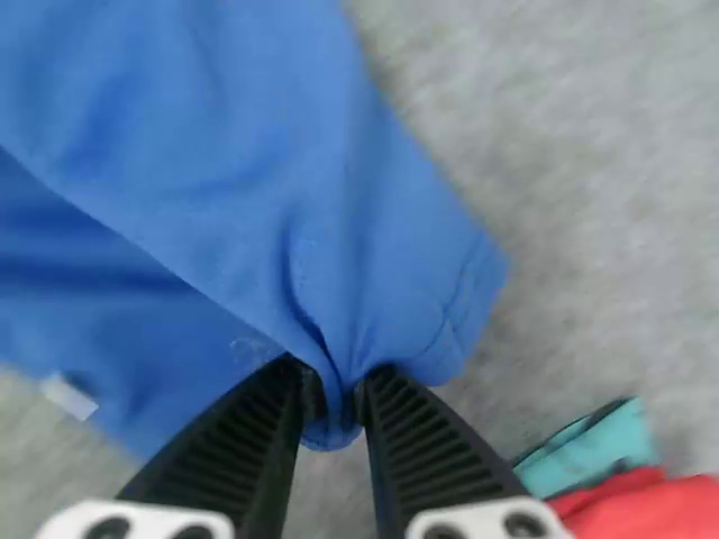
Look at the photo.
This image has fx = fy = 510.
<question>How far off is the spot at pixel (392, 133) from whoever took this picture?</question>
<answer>The spot at pixel (392, 133) sits about 18.3 cm away.</answer>
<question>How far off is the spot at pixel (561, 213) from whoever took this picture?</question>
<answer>The spot at pixel (561, 213) sits about 23.4 cm away.</answer>
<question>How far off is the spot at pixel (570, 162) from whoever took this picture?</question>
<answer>The spot at pixel (570, 162) sits about 23.3 cm away.</answer>
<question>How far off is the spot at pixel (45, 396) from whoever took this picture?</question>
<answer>The spot at pixel (45, 396) sits about 17.2 cm away.</answer>
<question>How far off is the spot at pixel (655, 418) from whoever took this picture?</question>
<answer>The spot at pixel (655, 418) sits about 26.9 cm away.</answer>
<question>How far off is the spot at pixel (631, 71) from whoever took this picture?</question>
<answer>The spot at pixel (631, 71) sits about 23.9 cm away.</answer>
